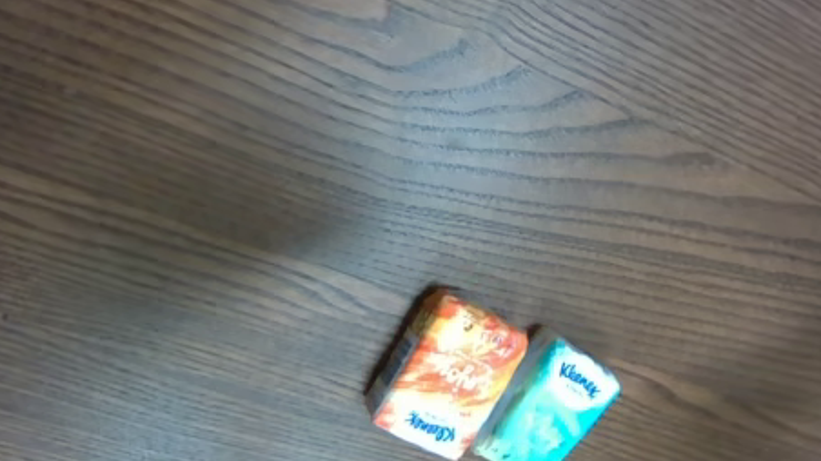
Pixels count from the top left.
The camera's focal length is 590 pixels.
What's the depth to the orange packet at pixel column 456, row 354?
11in
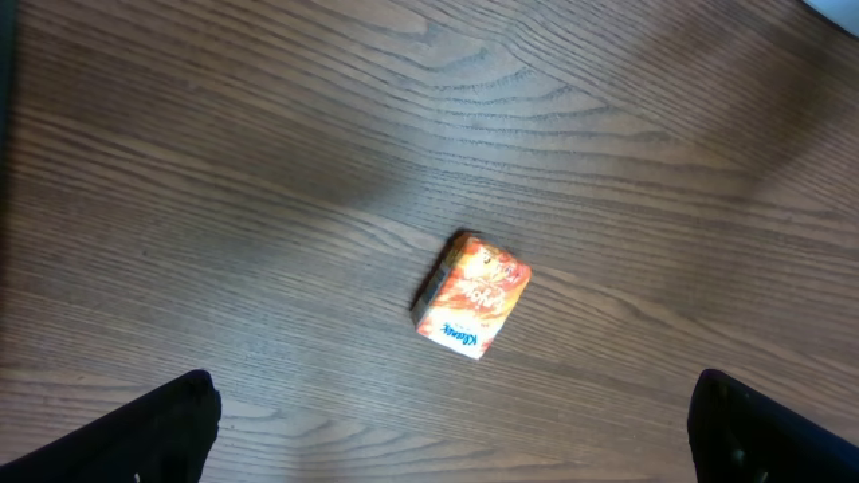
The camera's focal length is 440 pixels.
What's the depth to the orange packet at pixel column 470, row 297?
11in
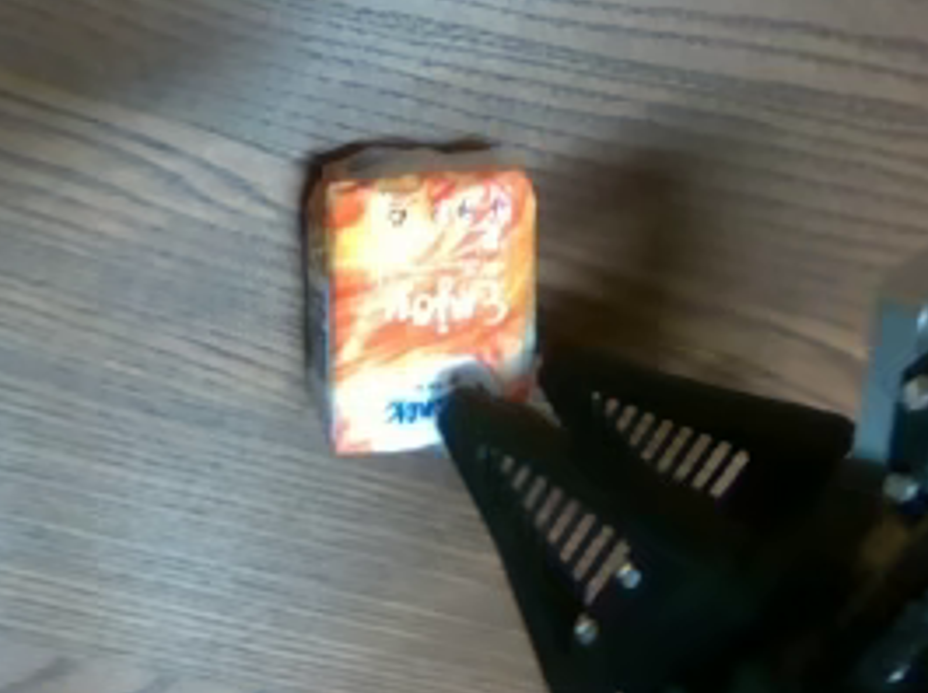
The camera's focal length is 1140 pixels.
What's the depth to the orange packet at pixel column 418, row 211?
11in
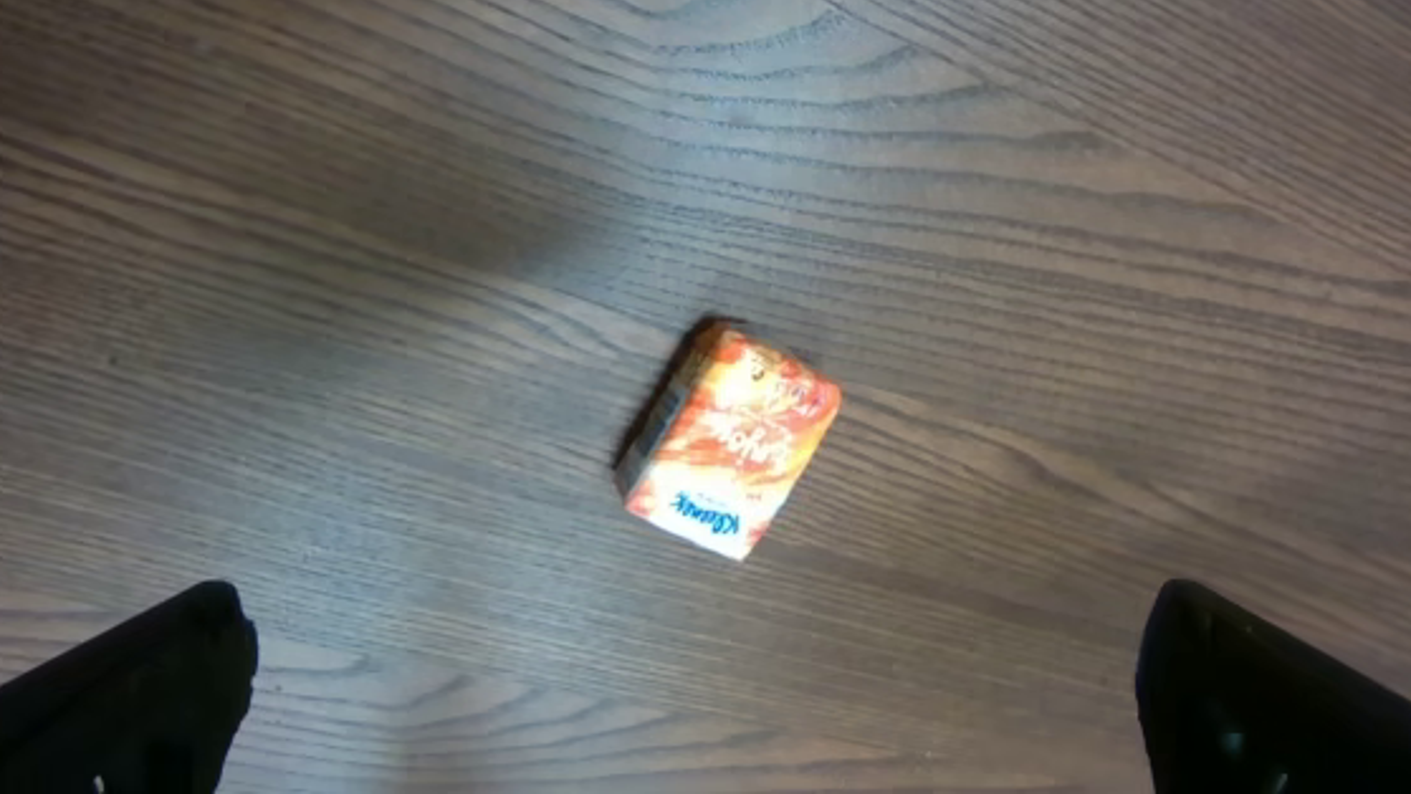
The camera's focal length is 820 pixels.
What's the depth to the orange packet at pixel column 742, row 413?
11in
